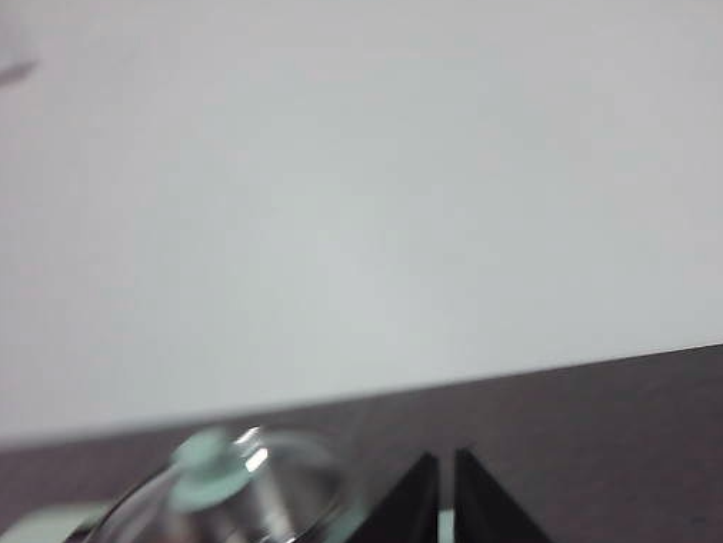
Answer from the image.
Query: Along the line the hand is pointing, how far ahead of the fingertips does the lid lie?
Options: 22.2 cm | 32.1 cm | 10.6 cm | 15.4 cm
Result: 22.2 cm
Query: Looking at the image, how far left or right of the fingertips is the lid?
Options: left by 12.3 cm | right by 12.3 cm
Result: left by 12.3 cm
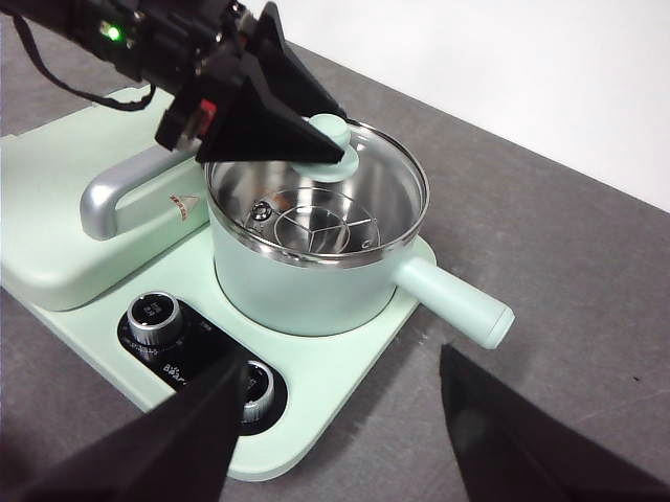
Query: Along the line the hand is pointing, how far ahead of the fingertips does the uncovered steamer pot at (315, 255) lie?
Options: 16.0 cm | 8.5 cm | 4.5 cm
Result: 16.0 cm
Query: Looking at the image, how far left or right of the fingertips is the uncovered steamer pot?
Result: left by 1.7 cm
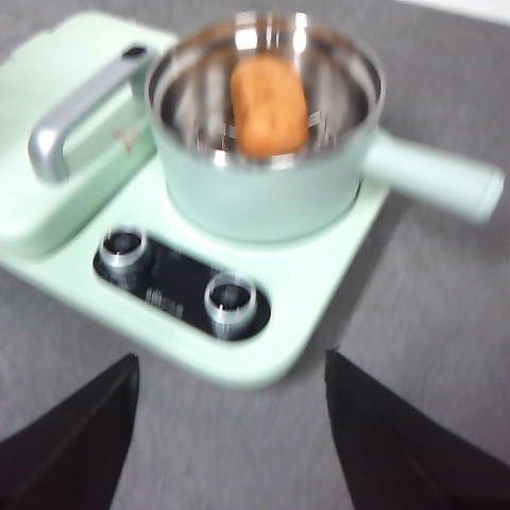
Query: Along the line the hand is pointing, how far ahead of the fingertips does the orange-brown potato lie?
Options: 2.5 cm | 22.7 cm | 10.8 cm | 5.2 cm
Result: 22.7 cm
Query: Looking at the image, how far left or right of the fingertips is the orange-brown potato?
Options: right by 2.4 cm | left by 2.4 cm
Result: right by 2.4 cm
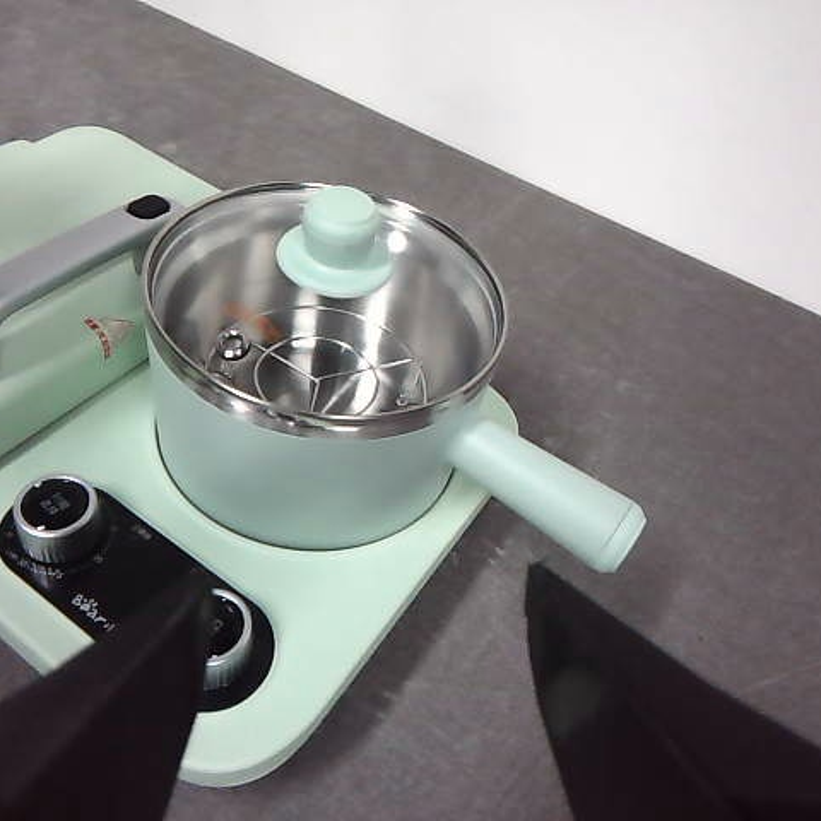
Query: Along the line the hand is pointing, how far ahead of the fingertips does the lid at (401, 334) lie?
Options: 26.5 cm | 16.3 cm
Result: 26.5 cm
Query: Looking at the image, how far left or right of the fingertips is the mint-green steel-rimmed pot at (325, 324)?
Options: left by 2.1 cm | right by 2.1 cm
Result: left by 2.1 cm
